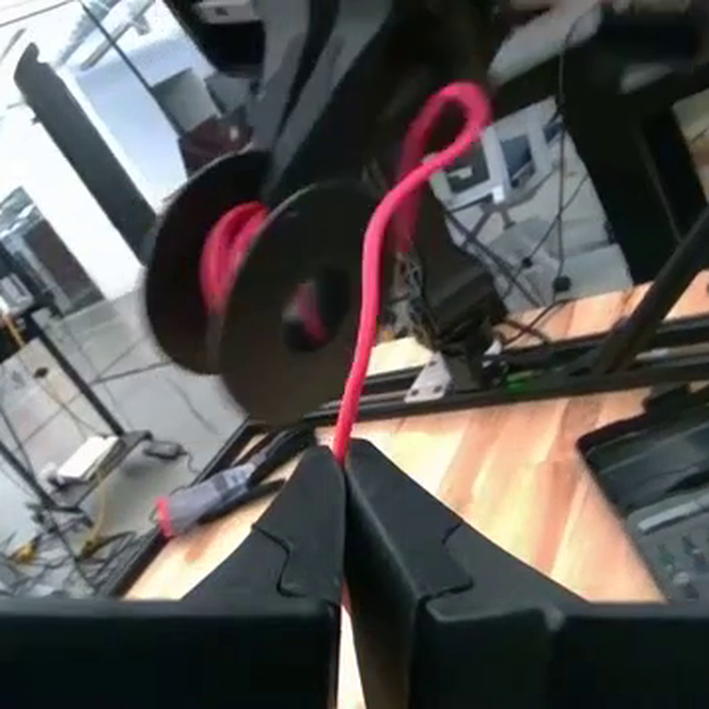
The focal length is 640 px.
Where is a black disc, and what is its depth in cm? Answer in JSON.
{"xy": [223, 186], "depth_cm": 16.9}
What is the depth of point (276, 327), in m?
0.16
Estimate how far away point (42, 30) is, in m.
3.97
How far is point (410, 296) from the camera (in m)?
0.62
